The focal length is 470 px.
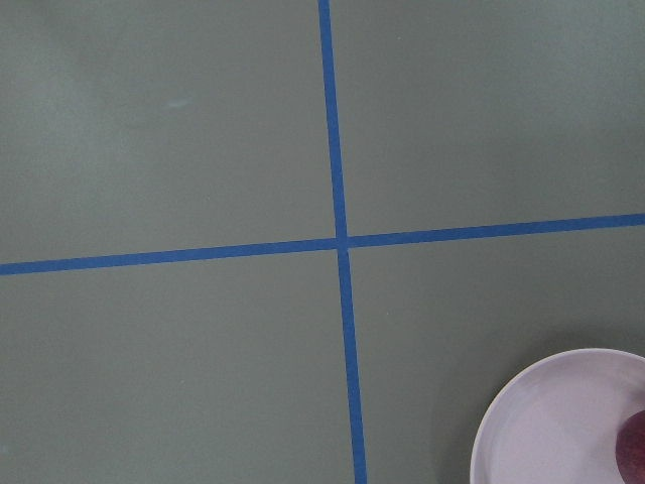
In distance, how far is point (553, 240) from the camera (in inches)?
15.85

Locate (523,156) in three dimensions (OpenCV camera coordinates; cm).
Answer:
(17.7, -7.7, 41.3)

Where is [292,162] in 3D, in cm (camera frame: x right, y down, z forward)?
(-2.7, -7.3, 42.2)

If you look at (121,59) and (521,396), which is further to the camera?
(121,59)

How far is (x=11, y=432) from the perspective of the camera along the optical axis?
15.91 inches

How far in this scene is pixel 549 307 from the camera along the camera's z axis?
1.298 feet

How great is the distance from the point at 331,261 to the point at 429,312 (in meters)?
0.095

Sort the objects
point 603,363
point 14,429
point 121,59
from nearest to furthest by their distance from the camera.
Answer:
point 603,363 < point 14,429 < point 121,59

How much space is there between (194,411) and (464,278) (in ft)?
0.845

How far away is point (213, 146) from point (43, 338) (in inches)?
8.93

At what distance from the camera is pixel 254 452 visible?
39.2cm

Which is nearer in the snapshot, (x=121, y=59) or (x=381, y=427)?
(x=381, y=427)

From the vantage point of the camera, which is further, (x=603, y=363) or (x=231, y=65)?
(x=231, y=65)

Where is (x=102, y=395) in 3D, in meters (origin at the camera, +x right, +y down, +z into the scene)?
(-0.191, 0.131, 0.405)

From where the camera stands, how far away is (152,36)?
445mm

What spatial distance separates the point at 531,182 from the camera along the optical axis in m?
0.410

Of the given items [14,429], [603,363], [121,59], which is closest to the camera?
[603,363]

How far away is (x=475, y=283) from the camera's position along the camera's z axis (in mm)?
401

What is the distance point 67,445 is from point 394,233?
0.337 meters

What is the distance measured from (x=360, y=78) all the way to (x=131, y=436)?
14.74 inches

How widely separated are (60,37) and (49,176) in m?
0.139

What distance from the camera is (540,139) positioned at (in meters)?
0.414

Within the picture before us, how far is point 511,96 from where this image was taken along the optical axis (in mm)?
420
